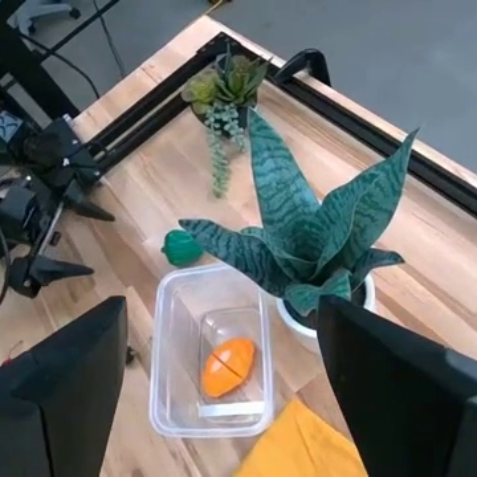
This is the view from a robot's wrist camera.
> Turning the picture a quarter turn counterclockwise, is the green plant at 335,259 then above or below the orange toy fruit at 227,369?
above
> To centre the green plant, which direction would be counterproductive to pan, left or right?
left
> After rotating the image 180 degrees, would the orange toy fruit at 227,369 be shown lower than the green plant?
no
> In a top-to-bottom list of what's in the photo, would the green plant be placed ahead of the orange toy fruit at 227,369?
yes
